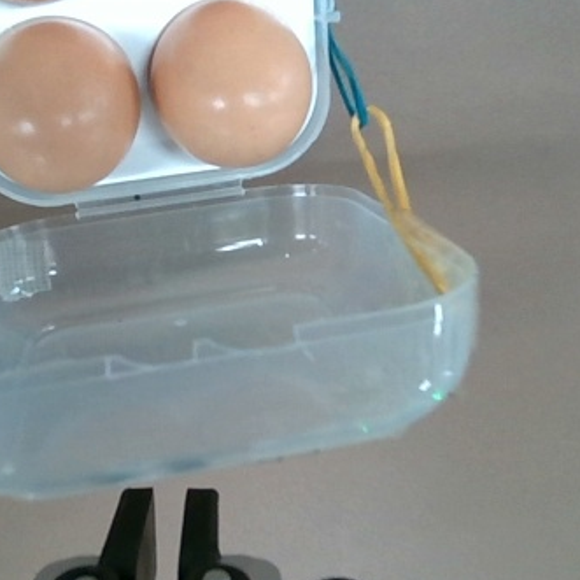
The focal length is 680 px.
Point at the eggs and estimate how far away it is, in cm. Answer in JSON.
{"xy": [55, 106], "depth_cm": 16.0}
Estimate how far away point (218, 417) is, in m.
0.132
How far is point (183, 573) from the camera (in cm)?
12.3
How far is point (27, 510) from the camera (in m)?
0.278
